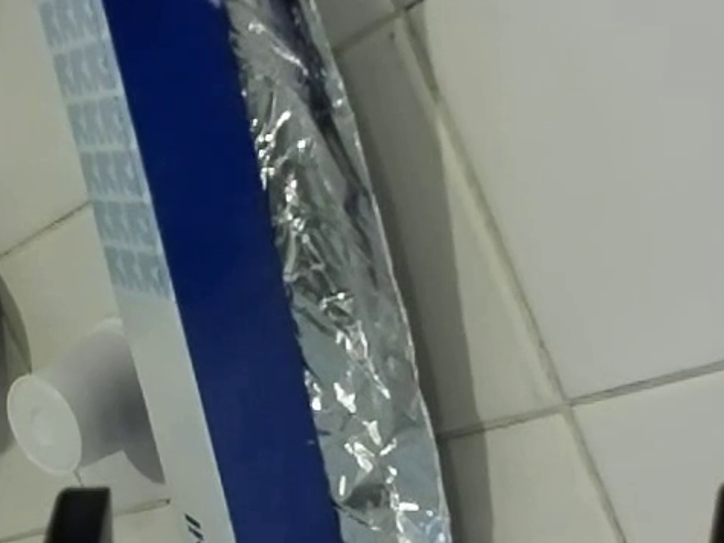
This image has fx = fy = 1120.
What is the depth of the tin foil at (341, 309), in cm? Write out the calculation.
Actual size ≈ 2.9 cm
Edge pixels: (294, 321), (400, 296)
Size in the image = √((400 - 294)² + (321 - 296)²) = 109 px
Depth = focal length × actual size / size in the image = 1120 × 2.9 / 109 = 29.8 cm
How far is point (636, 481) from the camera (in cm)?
29.7
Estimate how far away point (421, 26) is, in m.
0.29
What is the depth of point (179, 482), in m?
0.33
